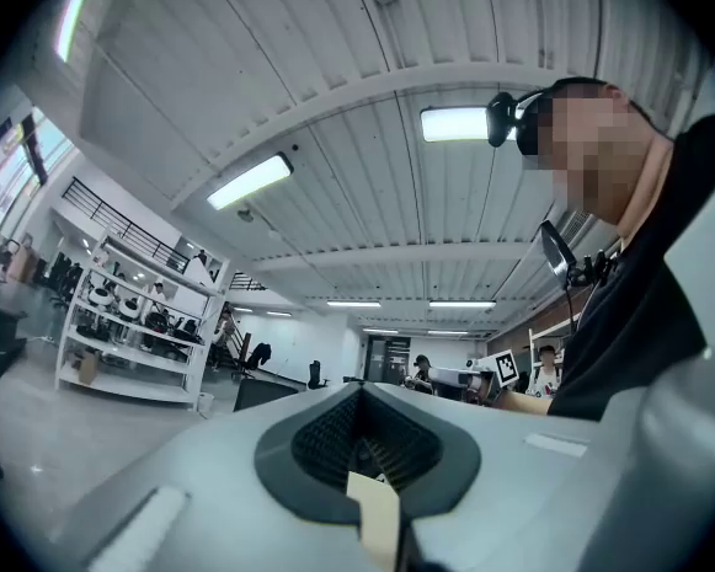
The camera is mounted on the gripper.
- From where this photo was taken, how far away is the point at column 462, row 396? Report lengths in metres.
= 0.30
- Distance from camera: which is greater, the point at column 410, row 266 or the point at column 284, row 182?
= point at column 410, row 266
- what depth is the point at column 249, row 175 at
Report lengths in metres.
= 1.30
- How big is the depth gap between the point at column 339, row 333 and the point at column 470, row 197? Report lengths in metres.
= 3.38
